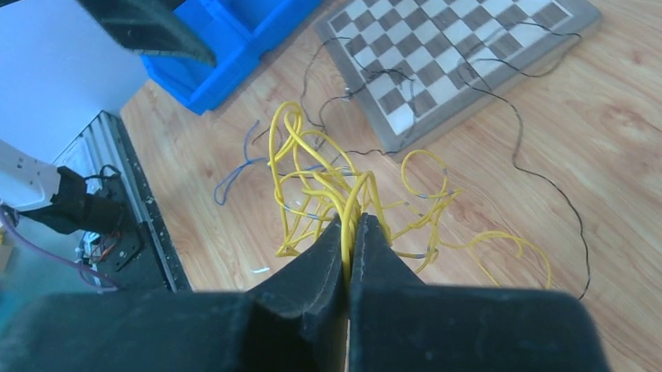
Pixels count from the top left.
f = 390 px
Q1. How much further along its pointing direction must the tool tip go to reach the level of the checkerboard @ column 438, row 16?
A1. Approximately 41.7 cm.

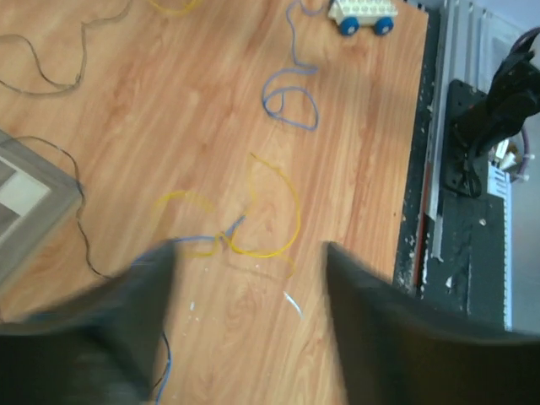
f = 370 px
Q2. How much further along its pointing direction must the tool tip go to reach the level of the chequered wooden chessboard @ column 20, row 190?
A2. Approximately 13.4 cm.

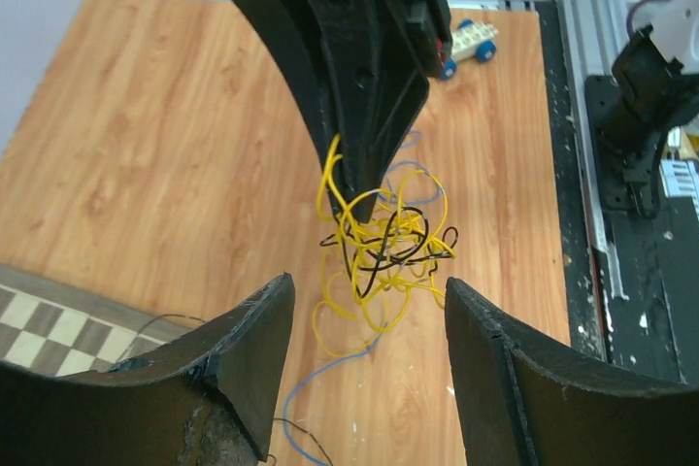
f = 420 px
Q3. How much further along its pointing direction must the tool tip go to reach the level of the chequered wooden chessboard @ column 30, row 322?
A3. Approximately 11.6 cm.

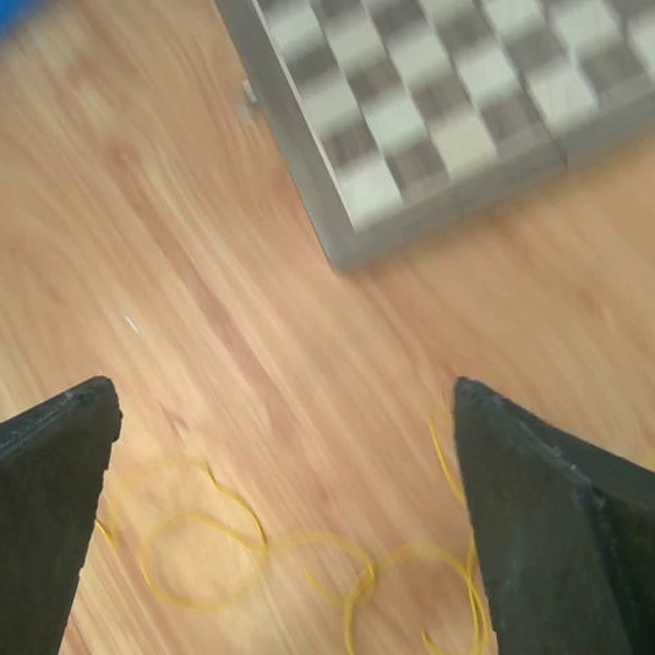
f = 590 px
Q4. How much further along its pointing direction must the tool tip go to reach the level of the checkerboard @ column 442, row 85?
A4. Approximately 24.6 cm.

